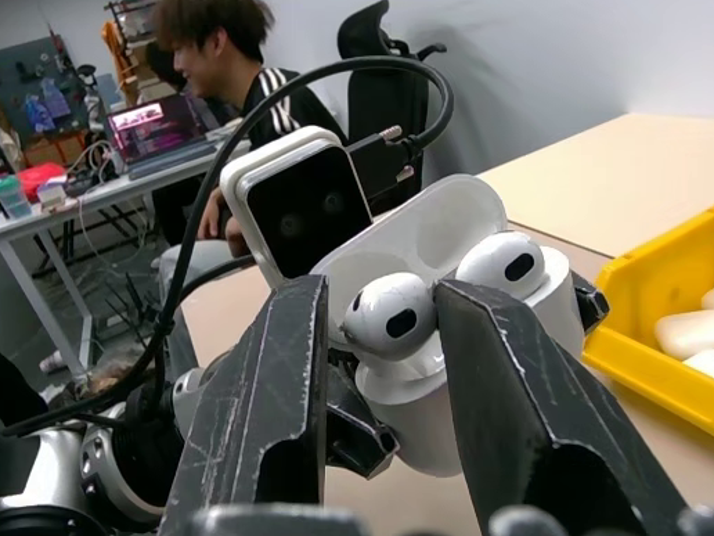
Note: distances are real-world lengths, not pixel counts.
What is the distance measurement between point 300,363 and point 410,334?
0.04 meters

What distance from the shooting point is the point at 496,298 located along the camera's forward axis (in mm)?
84

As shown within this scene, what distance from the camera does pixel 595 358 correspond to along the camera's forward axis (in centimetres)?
35.5

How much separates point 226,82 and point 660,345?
100.1 centimetres

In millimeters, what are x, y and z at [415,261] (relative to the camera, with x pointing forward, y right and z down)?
(151, 16, -2)

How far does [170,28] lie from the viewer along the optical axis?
105.4cm

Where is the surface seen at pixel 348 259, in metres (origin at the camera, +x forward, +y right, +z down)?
(0.152, -0.003, -0.002)

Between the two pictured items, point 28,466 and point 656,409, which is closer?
point 28,466

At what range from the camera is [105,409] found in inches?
11.63

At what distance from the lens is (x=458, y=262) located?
0.15 metres

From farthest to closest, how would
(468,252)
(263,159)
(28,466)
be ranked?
(28,466)
(263,159)
(468,252)

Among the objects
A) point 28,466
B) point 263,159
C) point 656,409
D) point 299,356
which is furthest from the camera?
point 656,409

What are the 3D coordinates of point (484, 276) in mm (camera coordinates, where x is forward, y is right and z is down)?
(129, 30, 2)

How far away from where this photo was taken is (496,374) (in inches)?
2.84

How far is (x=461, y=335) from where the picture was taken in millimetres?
87

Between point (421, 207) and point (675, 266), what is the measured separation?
30.2 cm

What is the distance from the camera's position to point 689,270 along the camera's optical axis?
38.2 cm

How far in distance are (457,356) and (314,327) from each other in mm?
27

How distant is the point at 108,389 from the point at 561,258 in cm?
25.7

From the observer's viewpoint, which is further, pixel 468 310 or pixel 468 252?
pixel 468 252

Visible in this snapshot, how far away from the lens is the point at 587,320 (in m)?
0.15

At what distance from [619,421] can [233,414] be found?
4.4cm

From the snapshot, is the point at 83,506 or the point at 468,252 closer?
the point at 468,252
